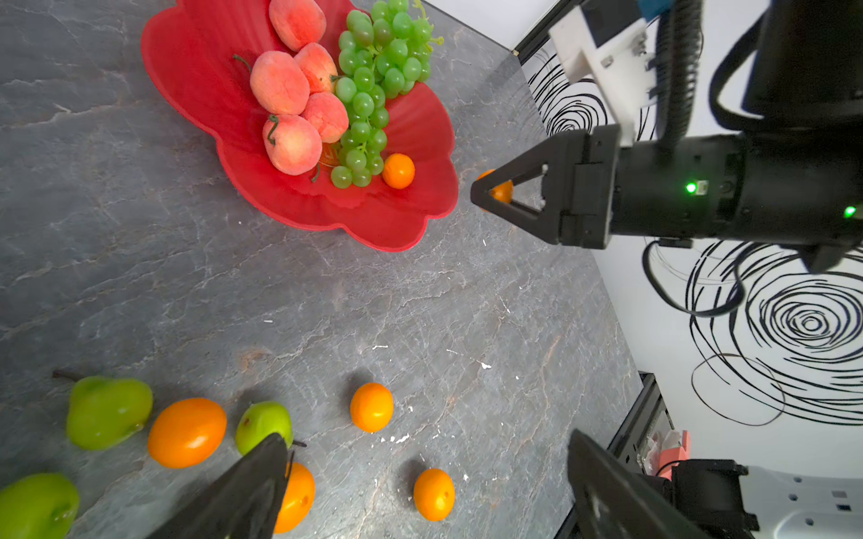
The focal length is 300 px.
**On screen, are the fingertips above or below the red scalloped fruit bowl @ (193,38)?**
below

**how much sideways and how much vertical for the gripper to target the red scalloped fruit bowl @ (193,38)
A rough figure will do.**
left 16 cm / up 13 cm

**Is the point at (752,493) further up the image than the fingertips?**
no

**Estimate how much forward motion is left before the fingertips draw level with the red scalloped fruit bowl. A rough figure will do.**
about 18 cm

